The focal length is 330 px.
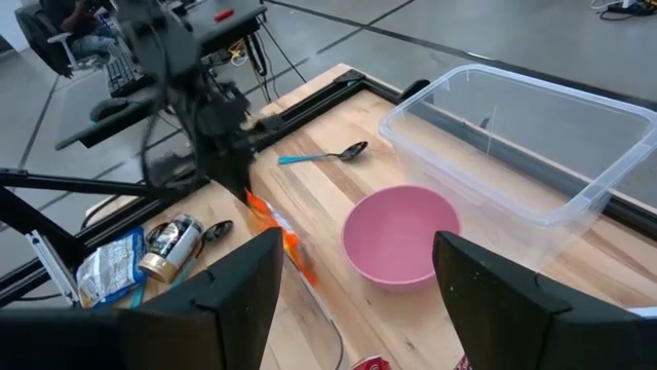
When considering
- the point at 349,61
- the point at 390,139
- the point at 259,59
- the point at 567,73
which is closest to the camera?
the point at 390,139

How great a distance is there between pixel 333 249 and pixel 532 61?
2.423 meters

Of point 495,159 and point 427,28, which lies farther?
point 427,28

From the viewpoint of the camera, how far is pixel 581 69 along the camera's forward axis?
2.067 meters

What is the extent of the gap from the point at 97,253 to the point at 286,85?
8.655 ft

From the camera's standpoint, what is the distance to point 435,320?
1.314ft

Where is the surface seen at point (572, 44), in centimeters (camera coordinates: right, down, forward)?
(166.5, -96.9, 226.6)

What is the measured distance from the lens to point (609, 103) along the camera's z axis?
1.182 feet

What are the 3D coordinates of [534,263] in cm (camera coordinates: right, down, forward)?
(24.4, 9.1, 39.4)

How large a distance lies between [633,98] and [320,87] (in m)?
1.896

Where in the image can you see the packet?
(294, 246)

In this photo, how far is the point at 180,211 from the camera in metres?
0.703

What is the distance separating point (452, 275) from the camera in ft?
0.305

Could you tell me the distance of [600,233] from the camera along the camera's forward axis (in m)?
0.412

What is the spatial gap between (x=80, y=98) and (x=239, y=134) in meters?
1.184

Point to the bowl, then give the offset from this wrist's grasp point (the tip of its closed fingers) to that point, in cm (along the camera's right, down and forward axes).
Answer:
(400,235), offset (9.3, 5.2, 37.1)

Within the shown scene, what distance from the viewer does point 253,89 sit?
10.269ft

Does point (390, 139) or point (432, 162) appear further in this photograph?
point (390, 139)

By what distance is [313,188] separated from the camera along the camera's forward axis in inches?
24.70
